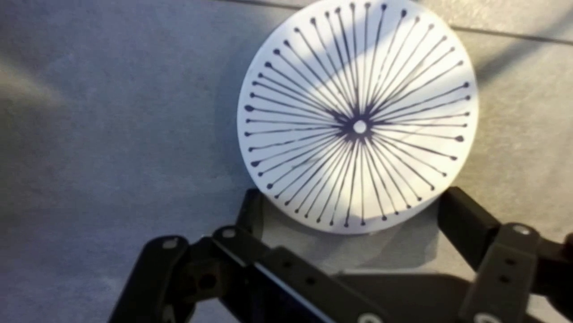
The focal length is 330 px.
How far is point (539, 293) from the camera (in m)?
0.115
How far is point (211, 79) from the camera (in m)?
0.142
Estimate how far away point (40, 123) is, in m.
0.147
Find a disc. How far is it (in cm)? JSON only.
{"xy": [357, 112], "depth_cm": 13.8}
